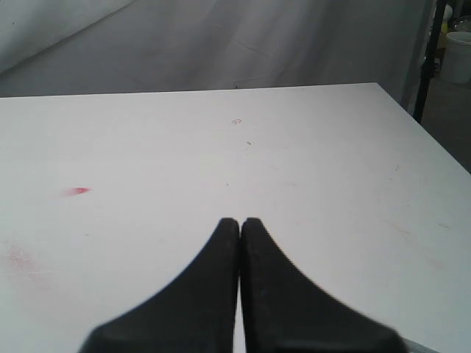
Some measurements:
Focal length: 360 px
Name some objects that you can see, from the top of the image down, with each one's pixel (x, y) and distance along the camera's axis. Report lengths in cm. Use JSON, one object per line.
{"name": "gray curtain", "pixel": [146, 45], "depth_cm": 90.9}
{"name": "white plastic bucket", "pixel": [456, 67], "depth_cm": 245.0}
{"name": "black metal pole", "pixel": [427, 68], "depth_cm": 92.4}

